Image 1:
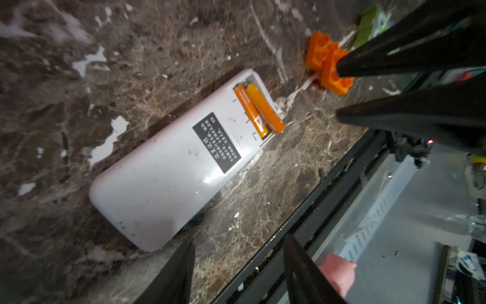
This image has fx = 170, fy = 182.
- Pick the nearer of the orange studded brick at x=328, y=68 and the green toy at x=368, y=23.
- The nearer one is the orange studded brick.
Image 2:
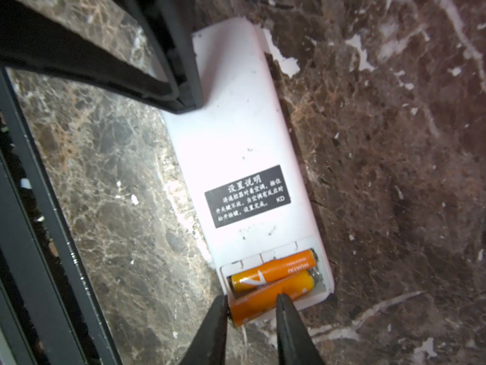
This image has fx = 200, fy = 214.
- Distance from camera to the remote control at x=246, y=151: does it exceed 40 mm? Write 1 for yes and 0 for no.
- 1
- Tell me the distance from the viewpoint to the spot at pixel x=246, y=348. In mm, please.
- About 118 mm from the camera.
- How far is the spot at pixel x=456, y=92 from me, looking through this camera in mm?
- I'd say 104 mm.
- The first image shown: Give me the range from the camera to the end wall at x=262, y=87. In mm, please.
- It's about 134 mm away.
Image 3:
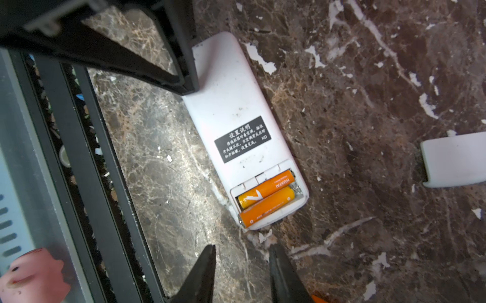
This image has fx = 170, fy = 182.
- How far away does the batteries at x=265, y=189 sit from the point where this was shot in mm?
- Looks like 120 mm.
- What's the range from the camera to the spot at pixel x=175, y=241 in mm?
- Approximately 142 mm.
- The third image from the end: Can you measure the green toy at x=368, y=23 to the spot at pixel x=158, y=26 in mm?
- I'd say 240 mm.
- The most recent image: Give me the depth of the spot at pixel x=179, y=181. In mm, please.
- 141 mm.
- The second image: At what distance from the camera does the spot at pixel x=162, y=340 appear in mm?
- Roughly 120 mm.
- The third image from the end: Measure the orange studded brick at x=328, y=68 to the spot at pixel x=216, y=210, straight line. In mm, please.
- About 165 mm.
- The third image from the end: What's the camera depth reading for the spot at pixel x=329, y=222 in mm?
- About 202 mm from the camera.
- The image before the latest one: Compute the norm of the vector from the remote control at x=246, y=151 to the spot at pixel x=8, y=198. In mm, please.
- Just about 136 mm.
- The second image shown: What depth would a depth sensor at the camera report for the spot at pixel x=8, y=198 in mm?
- Around 119 mm.
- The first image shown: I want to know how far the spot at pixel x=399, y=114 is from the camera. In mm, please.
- That's 81 mm.
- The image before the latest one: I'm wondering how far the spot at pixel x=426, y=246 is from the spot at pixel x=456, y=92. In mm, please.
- Somewhere around 78 mm.
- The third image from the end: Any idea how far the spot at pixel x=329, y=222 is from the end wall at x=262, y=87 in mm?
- My estimate is 170 mm.
